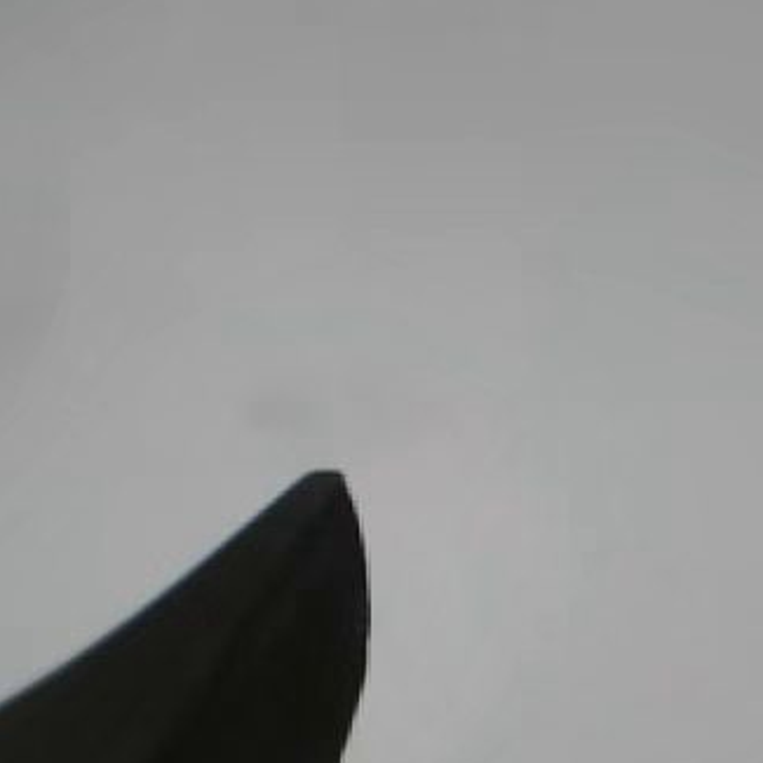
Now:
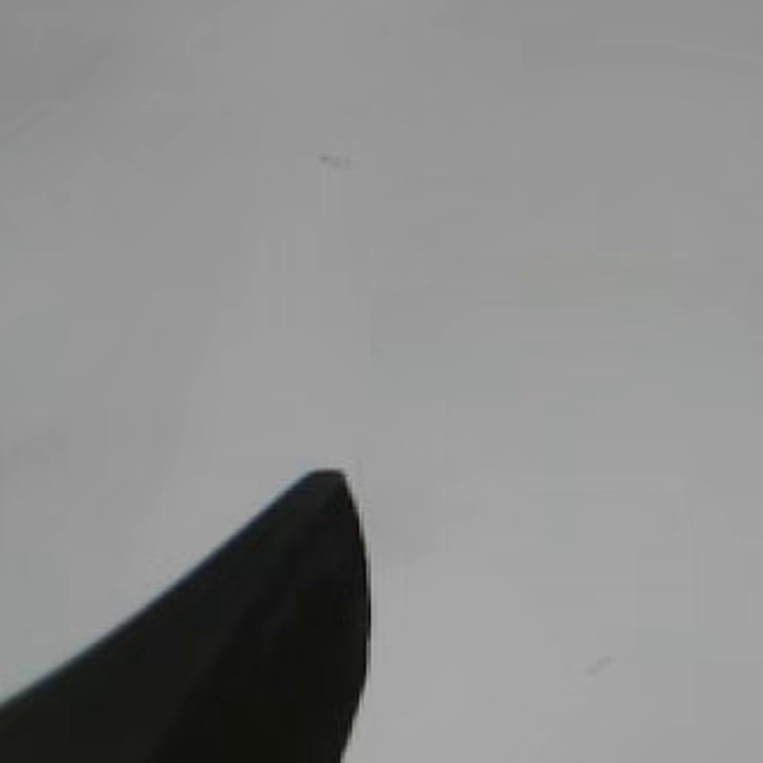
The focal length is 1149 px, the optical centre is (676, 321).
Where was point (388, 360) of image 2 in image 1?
[364, 219]
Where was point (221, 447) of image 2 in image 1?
[191, 314]
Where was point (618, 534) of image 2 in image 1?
[613, 406]
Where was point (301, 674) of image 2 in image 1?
on the gripper
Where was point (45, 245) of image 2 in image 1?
out of view
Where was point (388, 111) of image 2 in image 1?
out of view
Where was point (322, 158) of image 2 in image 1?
out of view
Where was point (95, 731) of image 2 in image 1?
on the gripper
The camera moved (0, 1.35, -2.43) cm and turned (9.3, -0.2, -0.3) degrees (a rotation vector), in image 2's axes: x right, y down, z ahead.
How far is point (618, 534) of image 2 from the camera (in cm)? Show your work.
In image 1: (613, 406)
Lens distortion: small
Corrected for the turn = (613, 406) rotated by (-9.3, 0.2, 0.3) degrees = (615, 597)
Disparity in y = 597 - 534 = 63 px
Pixels from centre = 597 - 321 = 276 px
Depth = (focal length * move down - pixels from centre * move ahead) / disparity = (1149 * 1.35 - 276 * (-2.43)) / 63 = (1551.15 - (-670.68)) / 63 = 2221.83 / 63 = 35.3 cm
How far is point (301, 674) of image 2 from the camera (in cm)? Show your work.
In image 1: it moves with the camera, so can't triangulate
Depth by eye ~ 9.9 cm
